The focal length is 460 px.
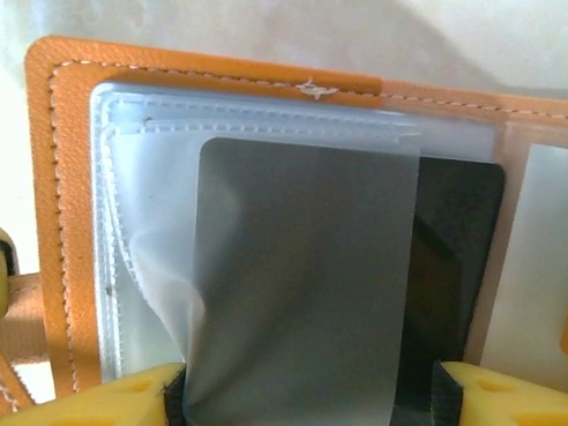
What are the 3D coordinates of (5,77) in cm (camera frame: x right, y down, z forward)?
(-11.6, -5.6, 19.6)

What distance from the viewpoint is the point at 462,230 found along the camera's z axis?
0.267ft

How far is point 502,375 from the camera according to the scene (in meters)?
0.078

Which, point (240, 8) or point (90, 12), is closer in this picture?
point (240, 8)

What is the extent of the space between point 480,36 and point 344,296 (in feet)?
0.177

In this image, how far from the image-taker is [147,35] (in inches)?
5.44

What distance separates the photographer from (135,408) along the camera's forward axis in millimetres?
72

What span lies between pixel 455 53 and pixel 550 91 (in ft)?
0.061

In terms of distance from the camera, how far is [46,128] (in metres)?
0.078

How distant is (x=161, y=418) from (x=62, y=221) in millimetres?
38

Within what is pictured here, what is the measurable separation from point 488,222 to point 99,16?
0.137 m

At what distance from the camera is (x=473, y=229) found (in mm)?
81

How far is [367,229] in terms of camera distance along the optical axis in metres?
0.078

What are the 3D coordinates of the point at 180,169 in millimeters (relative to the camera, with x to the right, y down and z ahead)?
(-17, -7, 78)

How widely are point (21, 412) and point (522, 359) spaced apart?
86mm

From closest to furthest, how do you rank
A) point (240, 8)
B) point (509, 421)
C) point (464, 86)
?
point (509, 421) → point (464, 86) → point (240, 8)

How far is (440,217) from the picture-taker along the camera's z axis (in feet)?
0.267

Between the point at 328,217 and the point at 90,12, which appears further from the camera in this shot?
the point at 90,12

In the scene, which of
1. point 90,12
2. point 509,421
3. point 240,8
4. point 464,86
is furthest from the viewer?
point 90,12

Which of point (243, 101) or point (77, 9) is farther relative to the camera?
point (77, 9)

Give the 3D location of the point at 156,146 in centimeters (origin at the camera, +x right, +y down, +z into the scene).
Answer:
(-2.1, -1.1, 7.8)

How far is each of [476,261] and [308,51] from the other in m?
0.060

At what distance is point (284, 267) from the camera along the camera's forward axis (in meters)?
0.079
